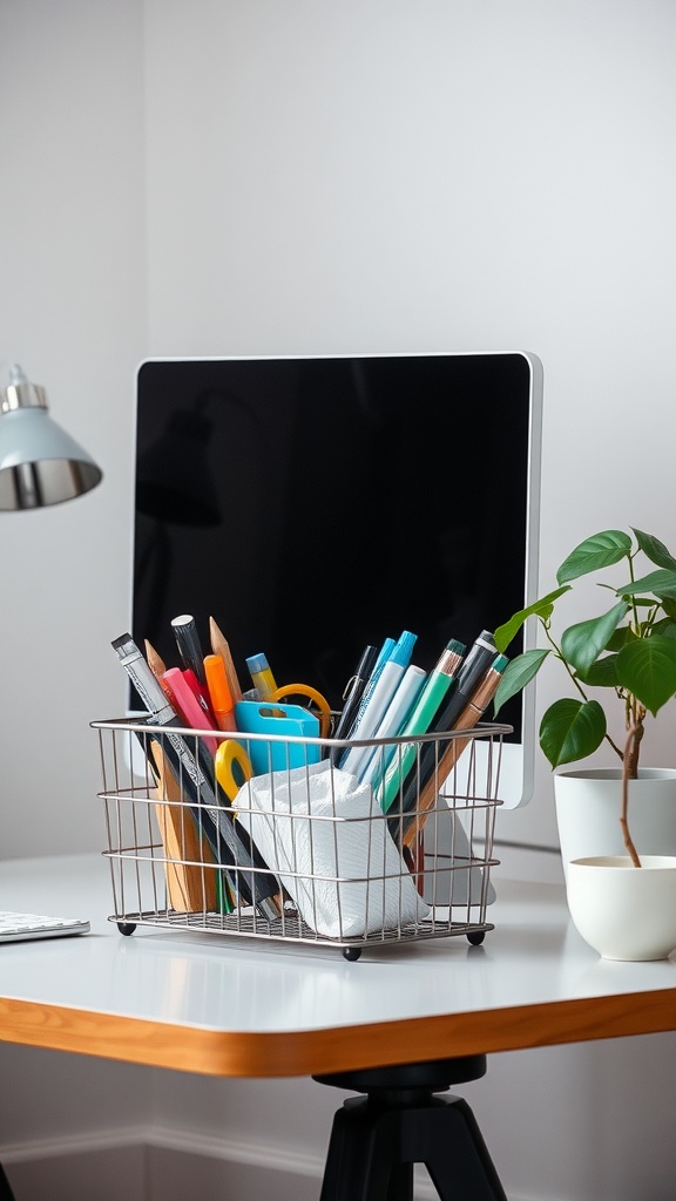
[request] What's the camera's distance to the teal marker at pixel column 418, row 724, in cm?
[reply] Close to 197.9 cm.
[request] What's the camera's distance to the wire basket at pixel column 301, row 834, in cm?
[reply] Close to 192.4 cm.
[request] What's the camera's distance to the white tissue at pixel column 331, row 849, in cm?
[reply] Close to 190.9 cm.
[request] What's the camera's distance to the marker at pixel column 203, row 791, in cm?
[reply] Close to 202.4 cm.
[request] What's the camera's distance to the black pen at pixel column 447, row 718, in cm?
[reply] Close to 200.7 cm.
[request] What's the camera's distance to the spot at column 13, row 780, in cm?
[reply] Close to 292.9 cm.
